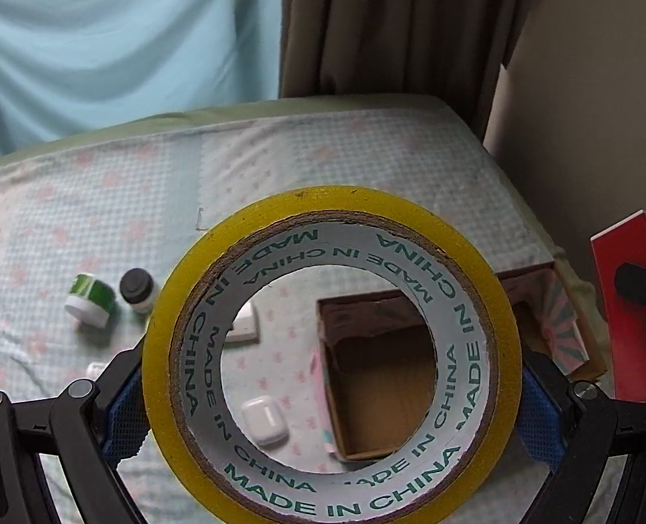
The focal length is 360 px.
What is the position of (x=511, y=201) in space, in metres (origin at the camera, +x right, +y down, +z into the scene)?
(0.344, -0.102, 0.586)

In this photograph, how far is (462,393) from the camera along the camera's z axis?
9.2cm

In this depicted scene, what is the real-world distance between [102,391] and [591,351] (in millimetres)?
461

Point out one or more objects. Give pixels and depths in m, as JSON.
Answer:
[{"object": "yellow tape roll", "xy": [334, 523], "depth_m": 0.071}, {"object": "white earbud case", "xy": [264, 421], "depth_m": 0.388}, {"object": "cardboard box", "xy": [375, 401], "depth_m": 0.408}]

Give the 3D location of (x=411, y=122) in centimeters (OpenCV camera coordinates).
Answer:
(19.1, -29.8, 71.6)

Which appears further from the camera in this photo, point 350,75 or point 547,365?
point 350,75

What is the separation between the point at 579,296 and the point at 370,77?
0.691 metres

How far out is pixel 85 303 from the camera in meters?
0.407

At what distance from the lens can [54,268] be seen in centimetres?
49.4

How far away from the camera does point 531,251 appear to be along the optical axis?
0.524 meters

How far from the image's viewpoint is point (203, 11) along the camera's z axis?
2.402 ft

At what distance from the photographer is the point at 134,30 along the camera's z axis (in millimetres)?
714

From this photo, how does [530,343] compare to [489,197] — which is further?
[489,197]

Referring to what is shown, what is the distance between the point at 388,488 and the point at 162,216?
57.8 centimetres

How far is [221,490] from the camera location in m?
0.071

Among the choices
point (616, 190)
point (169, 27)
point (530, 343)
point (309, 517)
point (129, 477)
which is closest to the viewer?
point (309, 517)

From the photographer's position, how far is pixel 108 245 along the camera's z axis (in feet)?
1.727

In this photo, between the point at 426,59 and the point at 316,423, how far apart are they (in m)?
0.848
